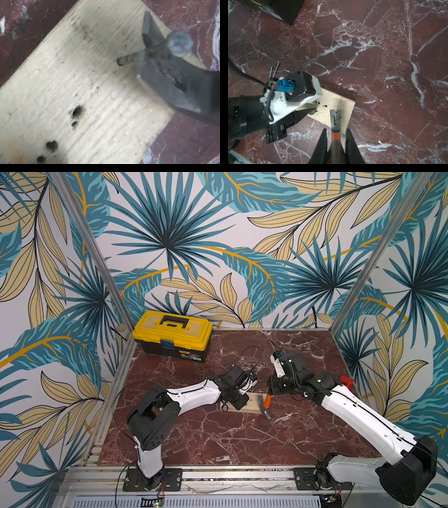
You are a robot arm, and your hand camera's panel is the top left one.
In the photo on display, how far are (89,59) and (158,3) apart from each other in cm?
9.4

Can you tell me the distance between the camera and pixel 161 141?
0.176 metres

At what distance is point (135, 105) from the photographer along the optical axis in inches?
4.67

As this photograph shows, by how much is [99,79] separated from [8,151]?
0.187 feet

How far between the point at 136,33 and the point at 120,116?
0.141 ft

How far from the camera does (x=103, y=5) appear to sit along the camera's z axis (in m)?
0.111

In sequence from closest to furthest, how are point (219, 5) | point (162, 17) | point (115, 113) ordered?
point (115, 113)
point (162, 17)
point (219, 5)

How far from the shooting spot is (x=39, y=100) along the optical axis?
0.317 feet

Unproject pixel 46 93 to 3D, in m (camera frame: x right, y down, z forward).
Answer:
(-0.031, 0.006, 0.098)

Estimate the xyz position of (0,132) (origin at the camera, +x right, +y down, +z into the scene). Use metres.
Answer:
(-0.052, 0.024, 0.089)

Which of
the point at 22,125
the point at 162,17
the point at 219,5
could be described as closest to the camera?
the point at 22,125

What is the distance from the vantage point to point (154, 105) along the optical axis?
0.405 feet

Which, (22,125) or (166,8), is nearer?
(22,125)

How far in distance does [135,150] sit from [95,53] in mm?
52

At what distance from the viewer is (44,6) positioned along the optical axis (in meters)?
0.136

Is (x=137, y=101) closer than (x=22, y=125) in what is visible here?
No

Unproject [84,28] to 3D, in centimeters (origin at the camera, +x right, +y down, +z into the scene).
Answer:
(-1.3, -2.6, 10.7)

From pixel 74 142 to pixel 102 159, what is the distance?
17mm

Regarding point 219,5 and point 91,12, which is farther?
point 219,5

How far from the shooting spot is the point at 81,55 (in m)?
0.106

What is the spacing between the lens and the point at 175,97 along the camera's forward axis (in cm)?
10.0

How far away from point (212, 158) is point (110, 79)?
0.400 feet

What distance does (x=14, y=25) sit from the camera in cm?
12.7
